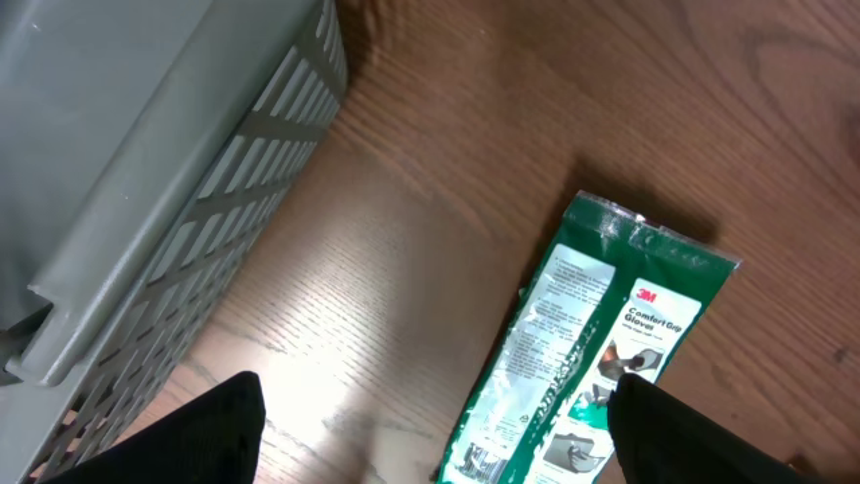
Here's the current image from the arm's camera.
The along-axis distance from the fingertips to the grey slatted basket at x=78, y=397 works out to 2.2 inches.
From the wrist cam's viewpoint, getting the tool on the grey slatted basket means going down.
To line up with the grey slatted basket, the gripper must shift left.
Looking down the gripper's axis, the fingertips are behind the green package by 8.8 inches.
